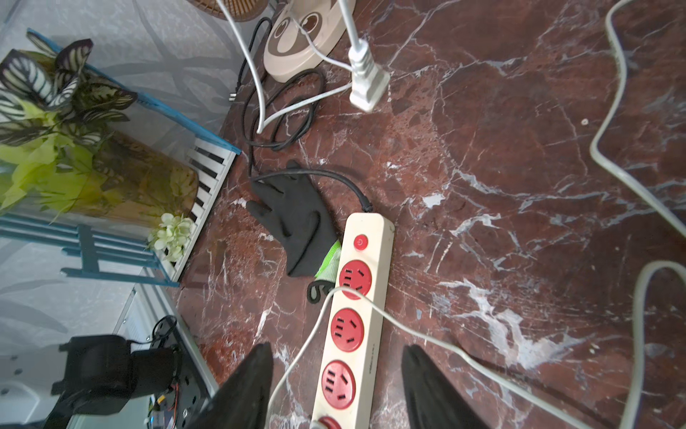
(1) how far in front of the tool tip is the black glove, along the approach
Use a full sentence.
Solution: The remaining forward travel before the fingers are even with the black glove is 24.3 centimeters.
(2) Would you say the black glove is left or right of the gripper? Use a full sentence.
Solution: In this image, the black glove sits on the gripper's left.
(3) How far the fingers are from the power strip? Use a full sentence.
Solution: The distance from the fingertips to the power strip is 16.4 centimeters.
